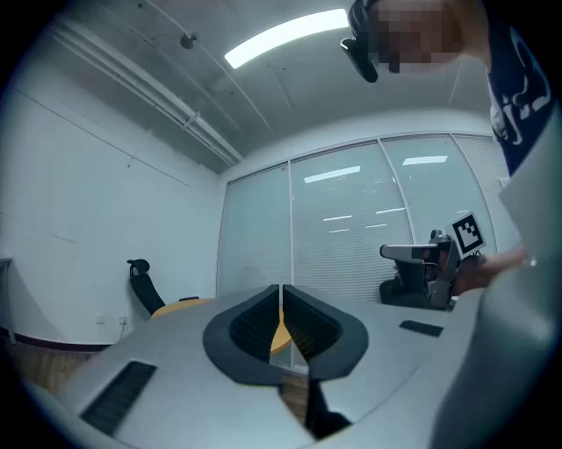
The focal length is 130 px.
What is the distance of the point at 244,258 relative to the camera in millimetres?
1544

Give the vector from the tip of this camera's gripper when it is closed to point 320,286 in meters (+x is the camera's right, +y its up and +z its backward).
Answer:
(0.355, -0.534, -0.989)

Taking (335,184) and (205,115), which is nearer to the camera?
(335,184)

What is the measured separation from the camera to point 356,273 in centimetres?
100.1

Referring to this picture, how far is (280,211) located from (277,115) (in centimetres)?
193.0

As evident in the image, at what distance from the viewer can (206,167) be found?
2080 millimetres

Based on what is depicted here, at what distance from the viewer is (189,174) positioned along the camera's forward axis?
175.5 cm

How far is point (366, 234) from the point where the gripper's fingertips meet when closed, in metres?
1.209

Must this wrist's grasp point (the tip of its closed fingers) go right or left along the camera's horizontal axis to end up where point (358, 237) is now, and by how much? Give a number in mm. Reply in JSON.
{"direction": "right", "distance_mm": 693}

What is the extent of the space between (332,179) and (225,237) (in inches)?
61.56

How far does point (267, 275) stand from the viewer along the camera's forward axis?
135.7 cm

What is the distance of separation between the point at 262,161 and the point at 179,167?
126.4cm

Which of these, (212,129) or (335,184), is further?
(212,129)

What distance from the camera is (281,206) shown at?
1.522 m

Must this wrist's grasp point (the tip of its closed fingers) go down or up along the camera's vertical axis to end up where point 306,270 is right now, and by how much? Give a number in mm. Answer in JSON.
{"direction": "down", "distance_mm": 412}

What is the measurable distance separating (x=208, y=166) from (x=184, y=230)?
1.234 meters

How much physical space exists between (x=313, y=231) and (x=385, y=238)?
67.0cm

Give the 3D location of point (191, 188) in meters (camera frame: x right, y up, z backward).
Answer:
(-1.338, 0.509, -1.774)

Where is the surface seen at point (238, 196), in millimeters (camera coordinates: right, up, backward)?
(-612, 365, -1895)

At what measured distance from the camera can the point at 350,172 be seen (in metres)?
1.264

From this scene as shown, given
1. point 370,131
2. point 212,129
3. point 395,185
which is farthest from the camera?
point 212,129

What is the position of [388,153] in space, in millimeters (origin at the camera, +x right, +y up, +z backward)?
(1186, 750, -1111)

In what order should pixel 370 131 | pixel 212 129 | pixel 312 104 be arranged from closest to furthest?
pixel 370 131 → pixel 212 129 → pixel 312 104

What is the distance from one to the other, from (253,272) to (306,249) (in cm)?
66.4

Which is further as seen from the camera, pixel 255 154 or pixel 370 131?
pixel 255 154

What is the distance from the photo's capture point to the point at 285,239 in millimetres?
1382

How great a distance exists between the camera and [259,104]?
1851 millimetres
